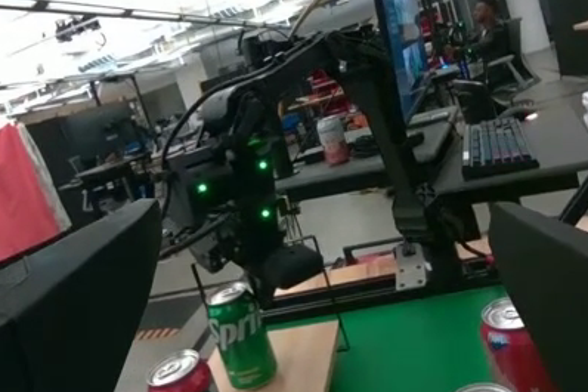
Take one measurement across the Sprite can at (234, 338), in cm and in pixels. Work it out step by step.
Physical size: about 6.2 cm
Endpoints: (217, 344), (265, 328)
Apparent size = sqrt((265 - 217)^2 + (344 - 328)^2) = 51 px
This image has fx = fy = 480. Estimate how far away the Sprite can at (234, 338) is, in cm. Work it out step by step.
Distance from the camera = focal length * physical size / apparent size = 480 * 6.2 / 51 = 58.4 cm
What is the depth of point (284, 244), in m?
0.566
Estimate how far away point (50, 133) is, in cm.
554.6
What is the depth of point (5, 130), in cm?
551.9
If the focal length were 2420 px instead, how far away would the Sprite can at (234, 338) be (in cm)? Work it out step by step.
Distance from the camera = focal length * physical size / apparent size = 2420 * 6.2 / 51 = 294.2 cm
